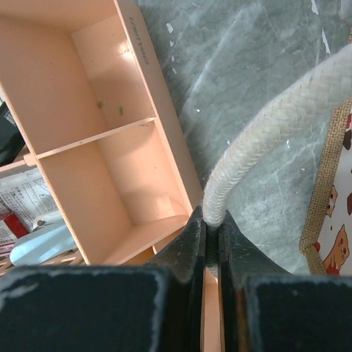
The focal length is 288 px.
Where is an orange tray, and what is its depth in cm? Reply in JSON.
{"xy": [78, 81], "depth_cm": 21.9}
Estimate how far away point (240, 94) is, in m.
0.22
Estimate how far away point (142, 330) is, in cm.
3.0
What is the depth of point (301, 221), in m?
0.25
